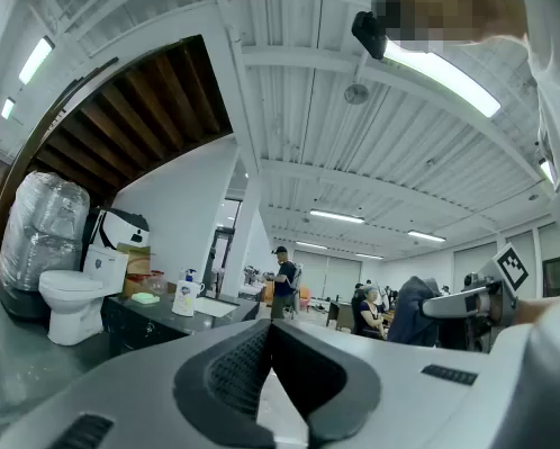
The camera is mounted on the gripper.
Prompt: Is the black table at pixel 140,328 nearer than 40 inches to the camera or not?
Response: Yes

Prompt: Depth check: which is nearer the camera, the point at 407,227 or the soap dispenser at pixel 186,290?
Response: The soap dispenser at pixel 186,290

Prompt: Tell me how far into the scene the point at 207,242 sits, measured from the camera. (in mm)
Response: 1746 millimetres

